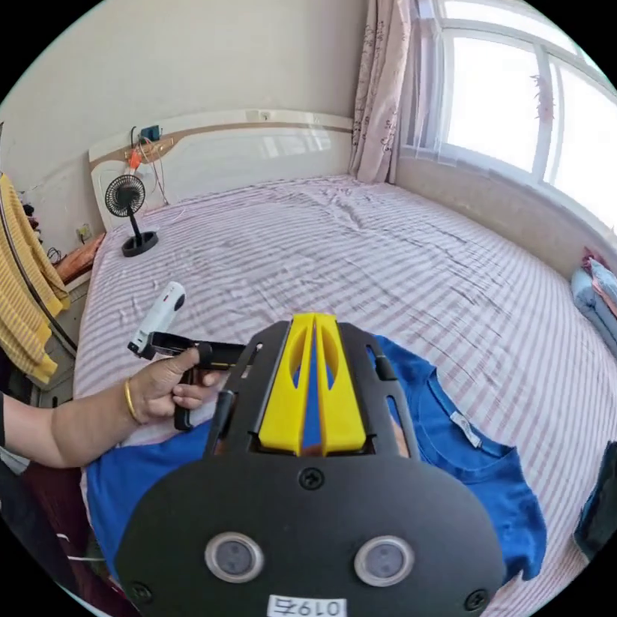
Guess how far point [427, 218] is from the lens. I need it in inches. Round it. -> 55 inches
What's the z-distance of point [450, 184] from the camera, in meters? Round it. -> 1.71 meters
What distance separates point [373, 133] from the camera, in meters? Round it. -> 1.84 meters
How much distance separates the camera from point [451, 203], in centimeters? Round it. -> 181 centimeters
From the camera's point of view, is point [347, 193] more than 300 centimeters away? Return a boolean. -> false
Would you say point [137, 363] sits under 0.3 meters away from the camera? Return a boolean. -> false
